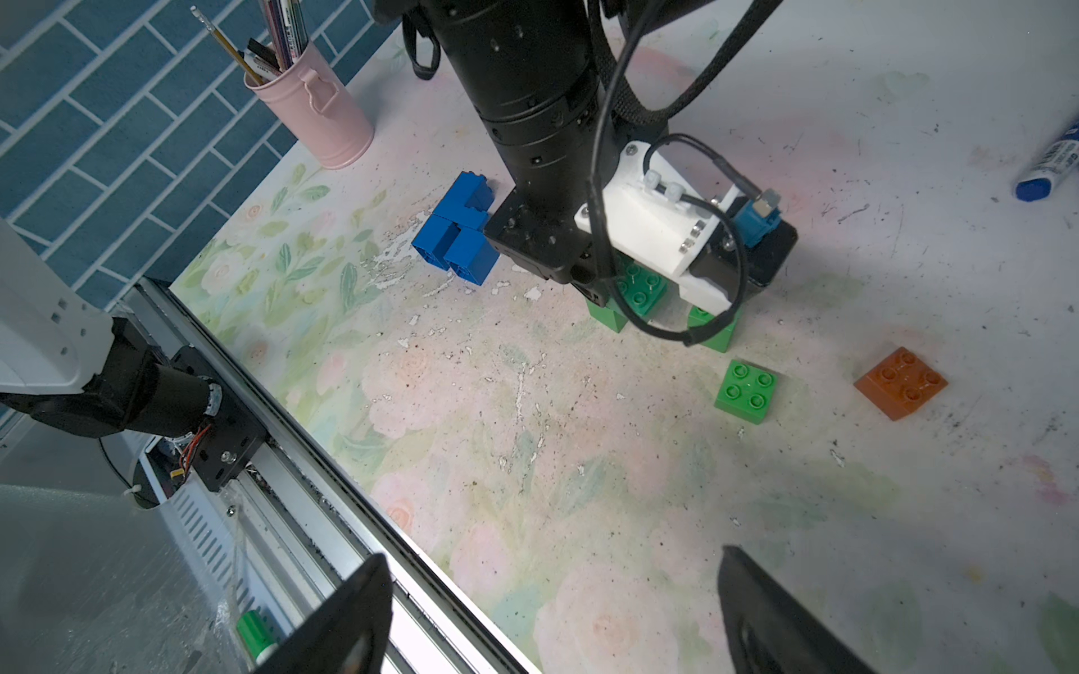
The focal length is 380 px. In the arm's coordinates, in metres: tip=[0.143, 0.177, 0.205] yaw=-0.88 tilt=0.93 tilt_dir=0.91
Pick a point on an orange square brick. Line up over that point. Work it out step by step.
Orange square brick: at (901, 385)
Spot straight below the gripper: (625, 547)
Error right in the image ≈ 0.182 m
Error up in the image ≈ 0.088 m
Image right, in the arm's axes = (cos(yaw), sin(yaw)) = (cos(-0.88), sin(-0.88)) = (0.637, -0.771)
Image up, in the arm's axes = (-sin(yaw), cos(yaw)) = (0.771, 0.637)
Move = error right * image right + error up * image up = 0.182 * (0.637, -0.771) + 0.088 * (0.771, 0.637) = (0.184, -0.084) m
New position = tip + move = (0.143, 0.177) + (0.184, -0.084) = (0.327, 0.093) m
Distance to move = sqrt(0.184^2 + (-0.084)^2) = 0.202 m
Lined up before moving (within 0.02 m)? 0.202 >= 0.02, so no
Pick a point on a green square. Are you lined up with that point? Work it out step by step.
Green square: at (743, 399)
Spot straight below the gripper: (625, 547)
Error right in the image ≈ 0.091 m
Error up in the image ≈ 0.088 m
Image right, in the arm's axes = (cos(yaw), sin(yaw)) = (cos(-0.88), sin(-0.88)) = (0.637, -0.771)
Image up, in the arm's axes = (-sin(yaw), cos(yaw)) = (0.771, 0.637)
Move = error right * image right + error up * image up = 0.091 * (0.637, -0.771) + 0.088 * (0.771, 0.637) = (0.126, -0.014) m
New position = tip + move = (0.143, 0.177) + (0.126, -0.014) = (0.269, 0.163) m
Distance to move = sqrt(0.126^2 + (-0.014)^2) = 0.127 m
Lined up (within 0.02 m)? 0.127 >= 0.02, so no
